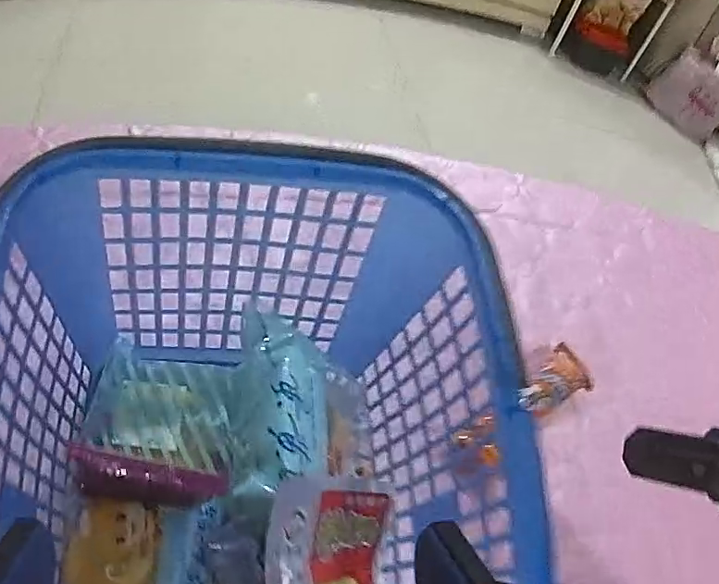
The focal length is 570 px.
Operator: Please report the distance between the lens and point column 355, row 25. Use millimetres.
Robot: 1303 millimetres
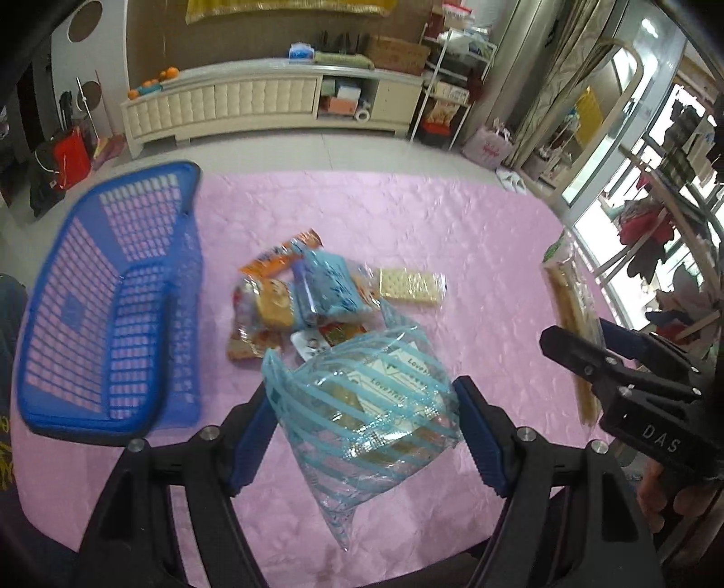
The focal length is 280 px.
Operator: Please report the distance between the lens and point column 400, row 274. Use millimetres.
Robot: 337 millimetres
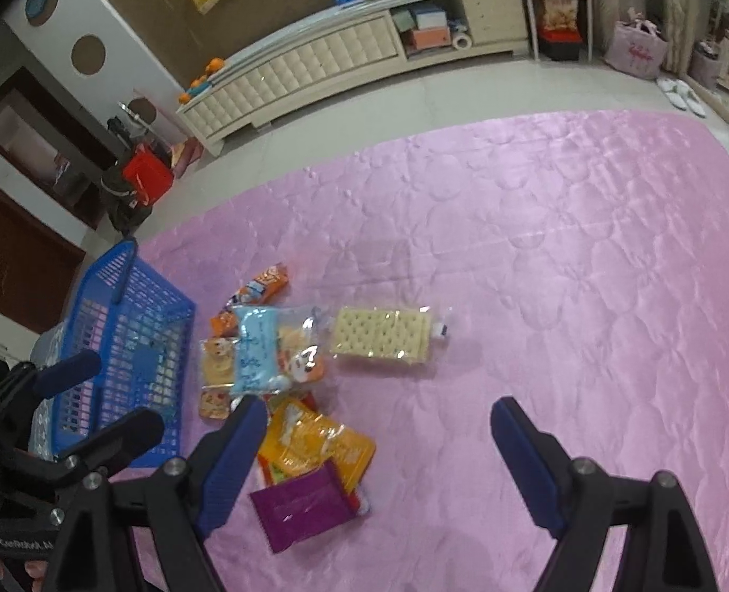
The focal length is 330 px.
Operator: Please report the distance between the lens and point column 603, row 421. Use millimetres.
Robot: 169 millimetres
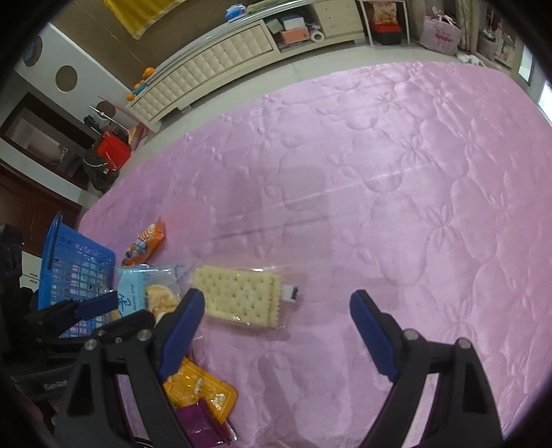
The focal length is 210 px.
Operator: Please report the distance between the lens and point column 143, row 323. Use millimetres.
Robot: 122 millimetres
